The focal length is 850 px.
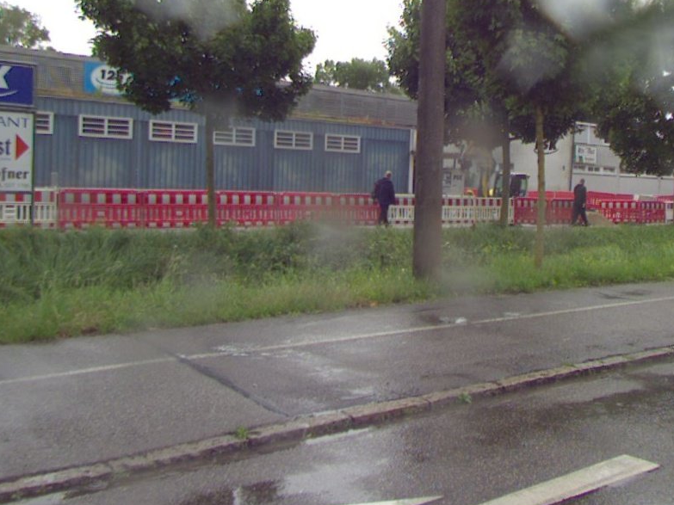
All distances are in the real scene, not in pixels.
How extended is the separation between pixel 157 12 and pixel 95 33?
1.34m

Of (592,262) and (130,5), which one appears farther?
(130,5)

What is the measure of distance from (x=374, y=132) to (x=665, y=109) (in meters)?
14.6

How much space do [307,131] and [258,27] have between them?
2204cm

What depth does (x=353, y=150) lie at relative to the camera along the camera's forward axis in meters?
40.7

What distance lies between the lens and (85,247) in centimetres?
1545

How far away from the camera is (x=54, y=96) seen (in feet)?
103

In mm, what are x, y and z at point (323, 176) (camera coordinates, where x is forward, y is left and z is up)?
(39782, 664, 3400)

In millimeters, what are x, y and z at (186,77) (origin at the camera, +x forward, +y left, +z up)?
(17870, 3171, 3549)

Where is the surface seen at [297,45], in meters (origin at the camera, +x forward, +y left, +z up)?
(18.38, 0.86, 4.35)

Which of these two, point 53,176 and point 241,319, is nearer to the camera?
point 241,319

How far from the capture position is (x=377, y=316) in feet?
30.7

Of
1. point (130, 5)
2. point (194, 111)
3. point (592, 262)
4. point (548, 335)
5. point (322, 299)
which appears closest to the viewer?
point (548, 335)

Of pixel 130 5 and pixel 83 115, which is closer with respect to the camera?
pixel 130 5

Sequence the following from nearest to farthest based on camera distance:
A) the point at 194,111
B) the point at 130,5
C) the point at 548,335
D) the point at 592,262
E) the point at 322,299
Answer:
the point at 548,335
the point at 322,299
the point at 592,262
the point at 130,5
the point at 194,111

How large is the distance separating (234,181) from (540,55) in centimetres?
2600

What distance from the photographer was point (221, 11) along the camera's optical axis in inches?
663

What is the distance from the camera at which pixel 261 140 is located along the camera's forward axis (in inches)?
1478

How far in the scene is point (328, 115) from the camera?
40.3 meters

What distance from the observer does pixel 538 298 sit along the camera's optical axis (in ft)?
36.0

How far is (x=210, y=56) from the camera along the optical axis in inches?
667

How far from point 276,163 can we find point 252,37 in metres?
21.2

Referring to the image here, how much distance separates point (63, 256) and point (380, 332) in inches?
335
